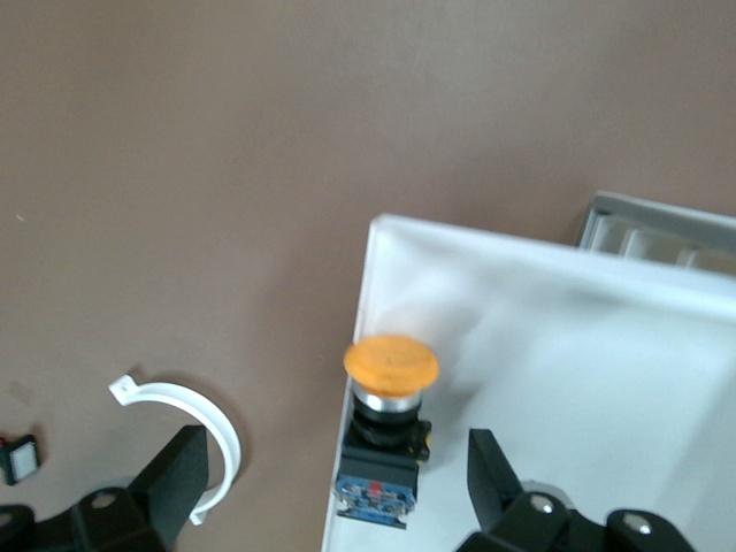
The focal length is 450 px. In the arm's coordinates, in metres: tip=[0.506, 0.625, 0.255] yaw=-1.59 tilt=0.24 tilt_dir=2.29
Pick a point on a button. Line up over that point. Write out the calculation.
Button: pixel (391, 368)
Where the gripper would land: (353, 407)
Offset right in the picture ≈ 0.016 m
Offset up in the picture ≈ 0.017 m
Picture right, in the arm's axes = (cos(yaw), sin(yaw)) = (cos(-1.59), sin(-1.59)) = (-0.019, -1.000)
Picture up, in the arm's axes = (-sin(yaw), cos(yaw)) = (1.000, -0.019)
Move = offset right · picture right + offset up · picture up = 0.016 · (-0.019, -1.000) + 0.017 · (1.000, -0.019) = (0.017, -0.016) m
Target = tip + move = (0.506, 0.625) + (0.017, -0.016) = (0.523, 0.609) m
Length of the move = √(0.017² + (-0.016)²) = 0.023 m
Lined up before moving (within 0.02 m)? 0.023 ≥ 0.02, so no
